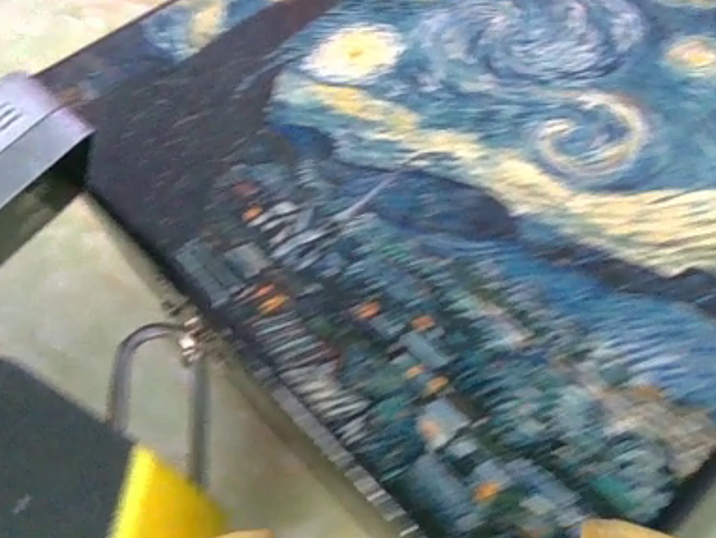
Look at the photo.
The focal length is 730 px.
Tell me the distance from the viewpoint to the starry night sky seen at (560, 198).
0.176 metres.

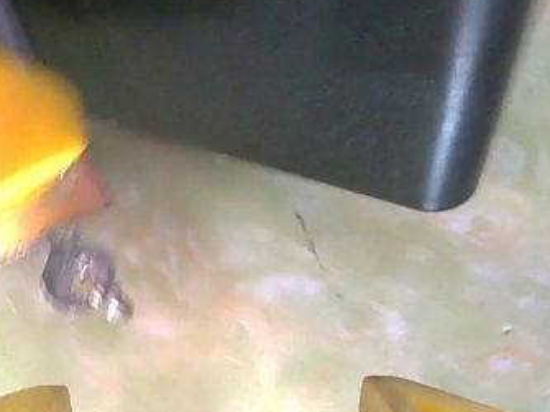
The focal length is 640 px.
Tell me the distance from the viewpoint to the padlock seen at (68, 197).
0.131 metres.

